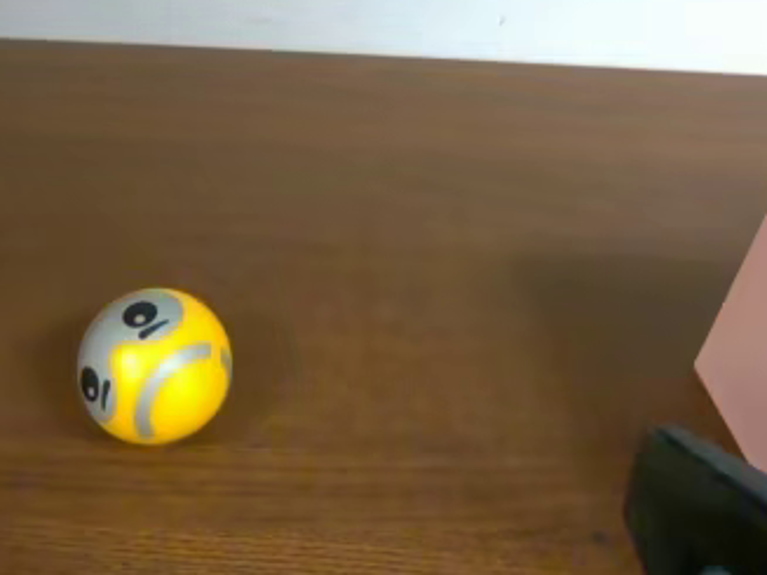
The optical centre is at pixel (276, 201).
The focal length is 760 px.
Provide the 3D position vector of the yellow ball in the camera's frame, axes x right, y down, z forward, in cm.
[-4.2, 5.2, 26.8]
